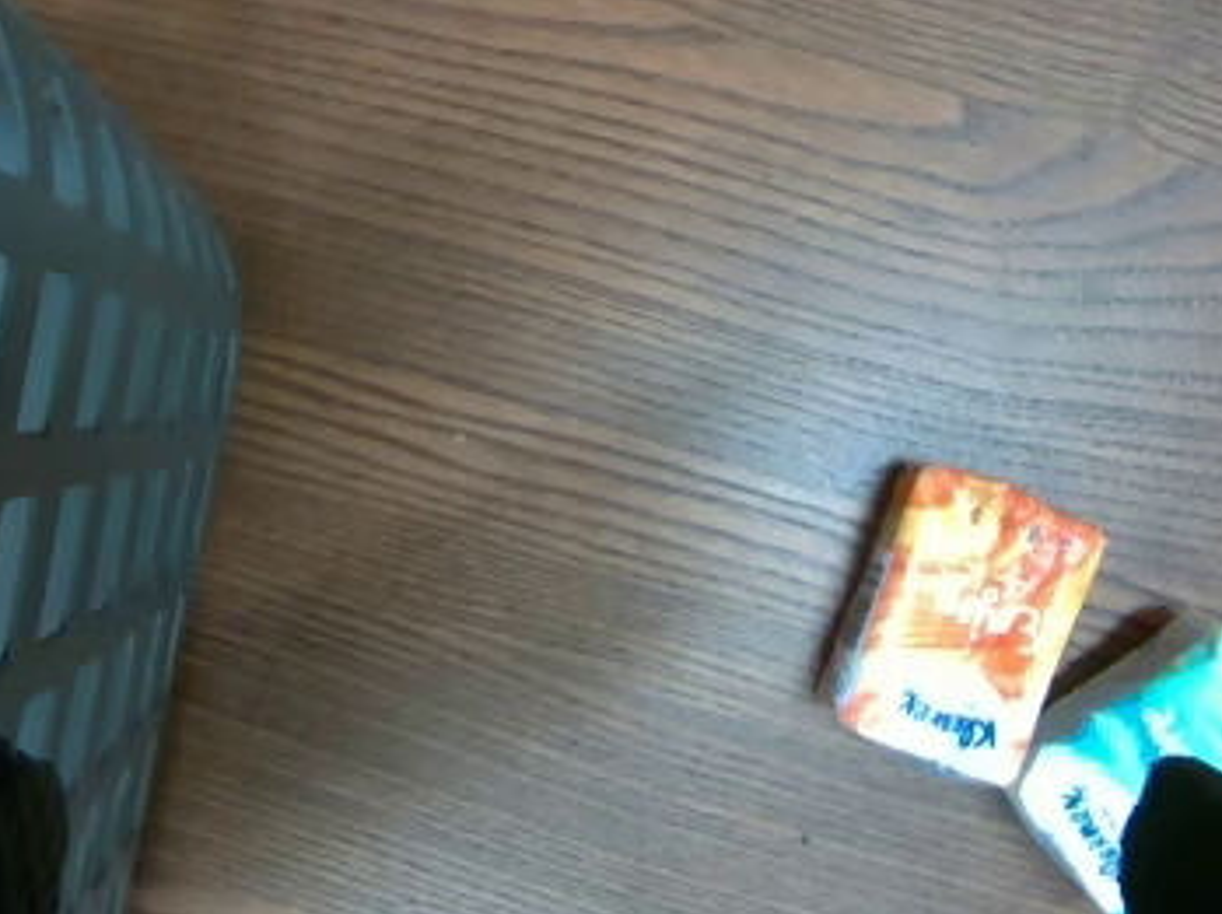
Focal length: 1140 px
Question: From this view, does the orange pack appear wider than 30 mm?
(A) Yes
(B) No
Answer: A

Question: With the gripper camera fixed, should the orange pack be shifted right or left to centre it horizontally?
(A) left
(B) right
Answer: A

